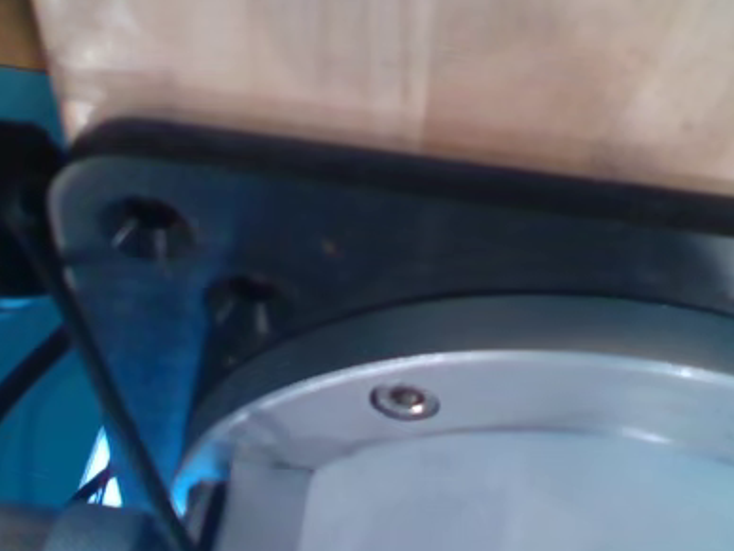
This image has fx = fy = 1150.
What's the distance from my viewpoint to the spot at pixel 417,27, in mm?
around 112 millimeters

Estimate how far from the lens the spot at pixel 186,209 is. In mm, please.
around 131 millimeters

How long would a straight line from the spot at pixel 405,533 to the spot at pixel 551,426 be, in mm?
around 22 millimeters

